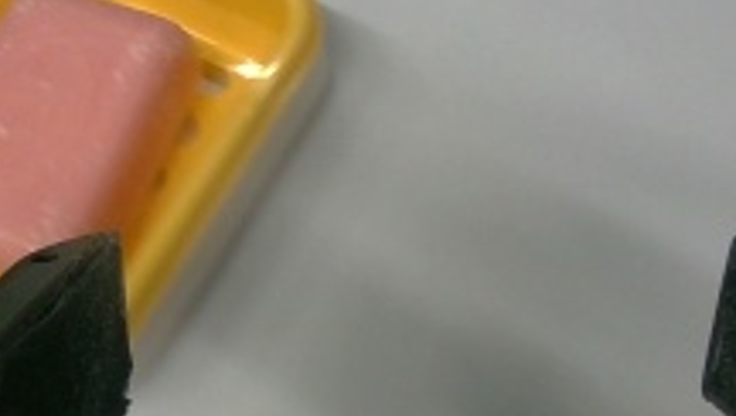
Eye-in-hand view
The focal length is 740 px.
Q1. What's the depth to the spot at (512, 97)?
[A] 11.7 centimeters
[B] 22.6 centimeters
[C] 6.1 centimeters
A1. B

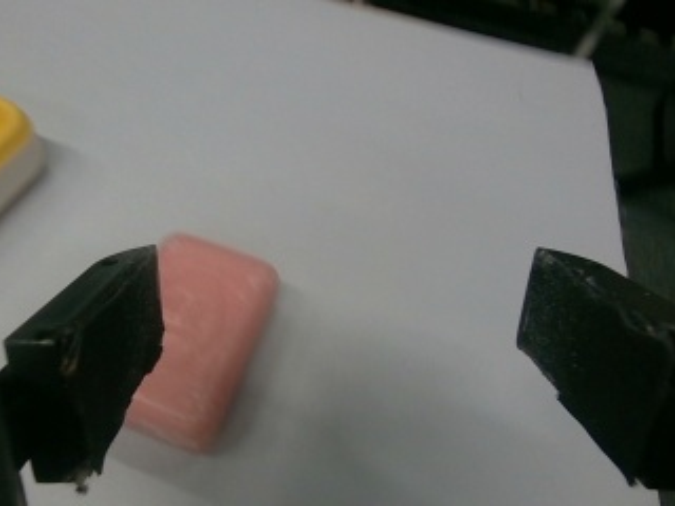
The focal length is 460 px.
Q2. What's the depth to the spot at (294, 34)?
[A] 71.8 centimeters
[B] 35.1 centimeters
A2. B

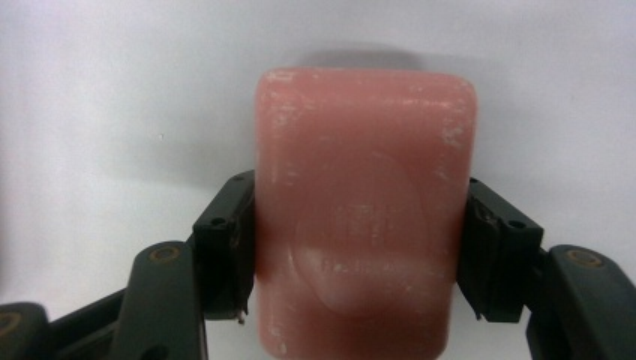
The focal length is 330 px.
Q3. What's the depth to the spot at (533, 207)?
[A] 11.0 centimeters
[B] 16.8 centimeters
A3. A

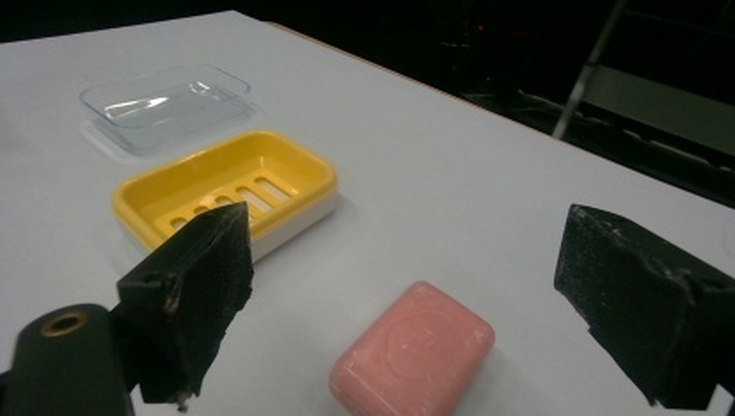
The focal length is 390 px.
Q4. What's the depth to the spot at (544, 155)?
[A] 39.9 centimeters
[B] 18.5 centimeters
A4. A

